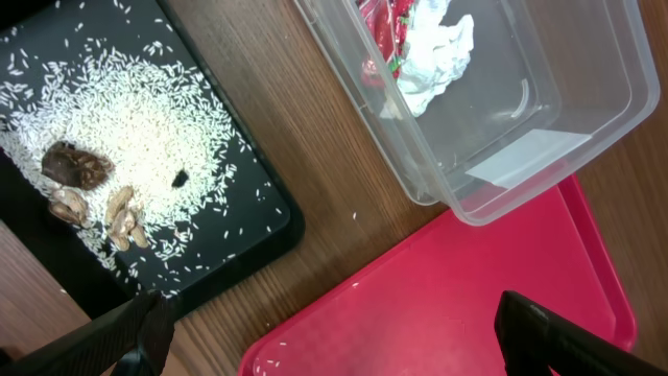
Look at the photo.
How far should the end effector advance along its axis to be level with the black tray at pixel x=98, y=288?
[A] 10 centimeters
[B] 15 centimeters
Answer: [B]
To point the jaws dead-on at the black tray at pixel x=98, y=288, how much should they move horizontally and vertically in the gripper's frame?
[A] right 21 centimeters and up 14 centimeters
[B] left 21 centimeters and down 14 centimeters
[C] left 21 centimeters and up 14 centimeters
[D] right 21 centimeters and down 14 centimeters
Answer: [B]
